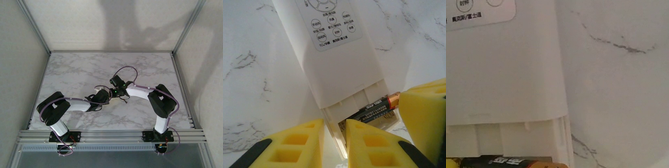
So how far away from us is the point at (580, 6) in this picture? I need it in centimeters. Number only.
11
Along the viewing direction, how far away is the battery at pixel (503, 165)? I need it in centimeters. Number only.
11
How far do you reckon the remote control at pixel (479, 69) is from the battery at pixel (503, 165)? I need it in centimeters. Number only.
3
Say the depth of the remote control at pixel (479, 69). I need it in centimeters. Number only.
10
